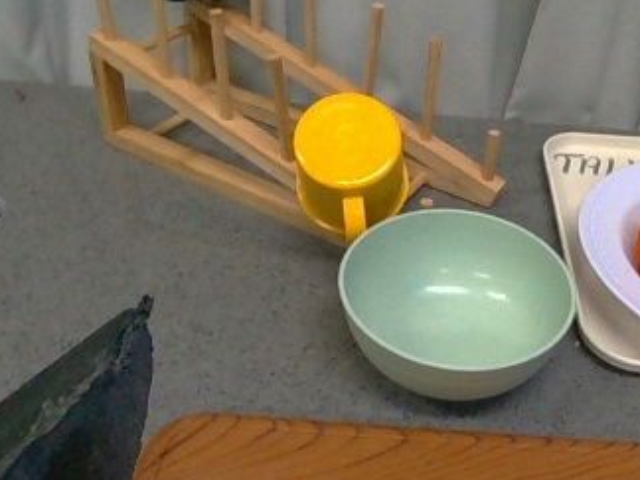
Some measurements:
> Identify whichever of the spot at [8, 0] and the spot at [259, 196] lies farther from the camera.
The spot at [8, 0]
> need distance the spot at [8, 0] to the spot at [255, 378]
46.6 centimetres
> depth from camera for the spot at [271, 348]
49.1 centimetres
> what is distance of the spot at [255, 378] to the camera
47.1 centimetres
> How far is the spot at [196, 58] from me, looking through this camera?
70.4 centimetres
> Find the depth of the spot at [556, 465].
41.0 centimetres
